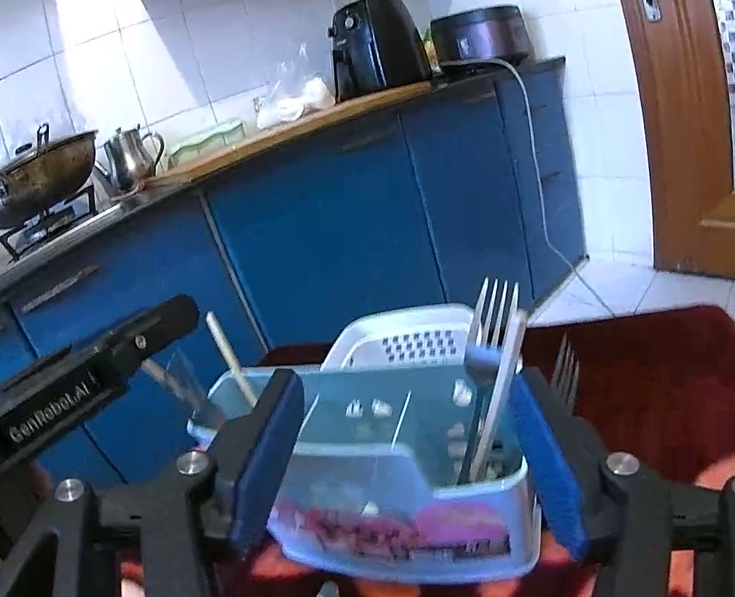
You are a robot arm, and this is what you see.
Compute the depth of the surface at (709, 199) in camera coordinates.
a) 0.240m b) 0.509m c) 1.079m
c)
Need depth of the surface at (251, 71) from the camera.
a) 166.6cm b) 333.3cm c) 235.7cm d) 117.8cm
d)
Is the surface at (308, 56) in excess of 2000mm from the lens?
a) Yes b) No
b)
